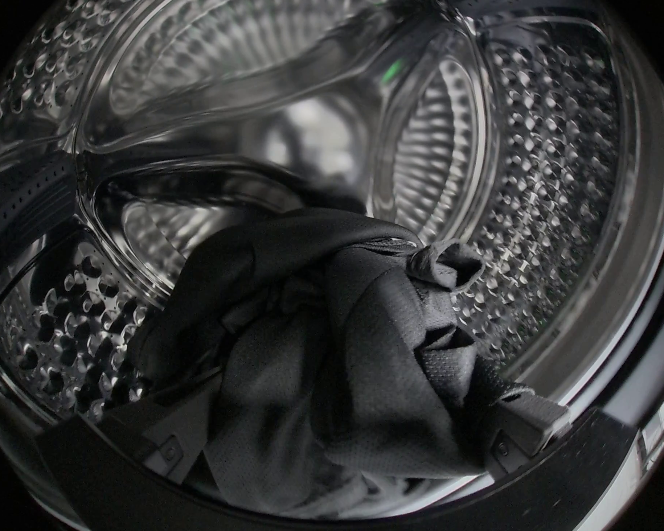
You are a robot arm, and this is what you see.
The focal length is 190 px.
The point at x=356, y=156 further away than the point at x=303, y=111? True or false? True.
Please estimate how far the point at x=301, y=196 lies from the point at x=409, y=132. 14.3 cm.
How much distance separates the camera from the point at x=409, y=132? 17.4 cm.
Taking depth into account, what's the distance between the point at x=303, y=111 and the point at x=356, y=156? 5.9 cm.
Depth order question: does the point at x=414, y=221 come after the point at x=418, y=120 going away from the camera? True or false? True.
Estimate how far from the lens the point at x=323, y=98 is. 11.5 cm.
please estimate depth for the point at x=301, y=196 15.9 cm.
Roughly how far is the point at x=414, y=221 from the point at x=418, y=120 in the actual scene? 12.6 cm.
